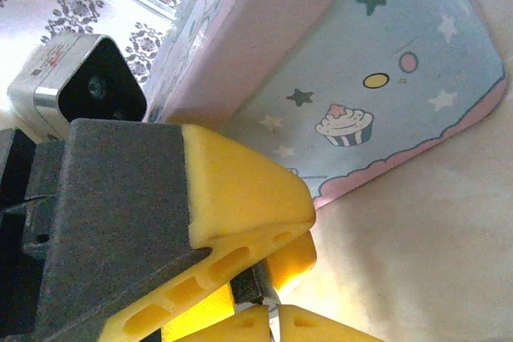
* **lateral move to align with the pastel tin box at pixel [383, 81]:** Right 2.8 cm
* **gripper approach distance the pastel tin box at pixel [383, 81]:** 2.1 cm
